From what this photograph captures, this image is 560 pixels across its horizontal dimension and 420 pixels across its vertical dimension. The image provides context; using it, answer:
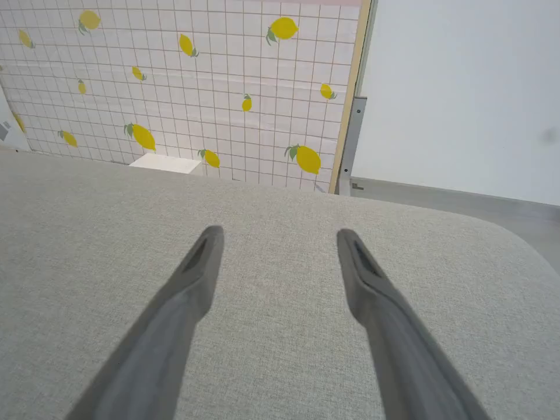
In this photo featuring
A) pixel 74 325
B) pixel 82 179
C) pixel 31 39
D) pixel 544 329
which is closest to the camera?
pixel 74 325

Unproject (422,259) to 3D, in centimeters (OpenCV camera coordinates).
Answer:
(15.3, 5.4, 31.7)

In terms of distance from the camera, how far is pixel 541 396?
0.21m

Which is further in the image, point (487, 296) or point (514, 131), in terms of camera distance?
point (514, 131)

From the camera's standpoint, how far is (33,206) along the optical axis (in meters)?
0.33

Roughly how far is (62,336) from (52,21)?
951 mm

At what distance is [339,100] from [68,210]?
2.042ft

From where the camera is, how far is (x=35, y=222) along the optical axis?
0.31m

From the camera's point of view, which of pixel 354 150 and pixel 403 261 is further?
pixel 354 150

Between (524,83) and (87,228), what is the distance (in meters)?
1.04

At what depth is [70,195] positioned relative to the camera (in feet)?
1.17

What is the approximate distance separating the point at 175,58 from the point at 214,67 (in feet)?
0.36

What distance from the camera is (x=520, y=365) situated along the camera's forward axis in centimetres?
22.8

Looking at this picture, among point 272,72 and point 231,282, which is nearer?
point 231,282

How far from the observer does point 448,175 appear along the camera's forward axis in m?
0.94

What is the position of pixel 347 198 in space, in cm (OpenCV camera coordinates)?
(9.4, -1.6, 40.7)

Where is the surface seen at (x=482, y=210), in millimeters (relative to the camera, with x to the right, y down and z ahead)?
(676, 1, 981)

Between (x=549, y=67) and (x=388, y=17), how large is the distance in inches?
17.25

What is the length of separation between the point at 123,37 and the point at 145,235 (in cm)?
71.3

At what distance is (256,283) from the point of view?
268 millimetres

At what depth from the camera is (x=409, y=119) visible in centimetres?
87.5

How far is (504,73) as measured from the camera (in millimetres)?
768

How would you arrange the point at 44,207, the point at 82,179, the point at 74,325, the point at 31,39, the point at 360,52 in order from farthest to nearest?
1. the point at 31,39
2. the point at 360,52
3. the point at 82,179
4. the point at 44,207
5. the point at 74,325
